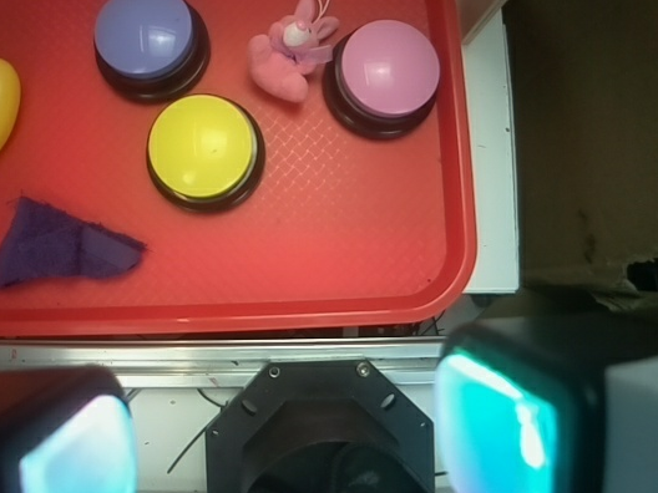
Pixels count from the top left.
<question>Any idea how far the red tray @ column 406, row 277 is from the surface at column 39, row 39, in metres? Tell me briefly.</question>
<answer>About 0.361 metres, straight-line.</answer>
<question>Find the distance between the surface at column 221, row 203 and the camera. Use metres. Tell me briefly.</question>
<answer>About 0.298 metres.</answer>
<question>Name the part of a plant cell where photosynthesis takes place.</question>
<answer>The chloroplast</answer>
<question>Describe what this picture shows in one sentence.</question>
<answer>A red tray seen from above holds several round colored buttons, a small pink plush toy, a piece of dark purple cloth and part of a yellow object, with parts of a gripper at the bottom of the view.</answer>
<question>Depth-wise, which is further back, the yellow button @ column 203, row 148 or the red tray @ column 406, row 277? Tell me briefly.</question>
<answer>The farther one is the red tray.</answer>
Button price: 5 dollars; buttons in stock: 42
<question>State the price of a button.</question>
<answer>The price of a button is 5 dollars.</answer>
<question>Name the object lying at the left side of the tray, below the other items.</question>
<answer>It is a piece of dark purple cloth.</answer>
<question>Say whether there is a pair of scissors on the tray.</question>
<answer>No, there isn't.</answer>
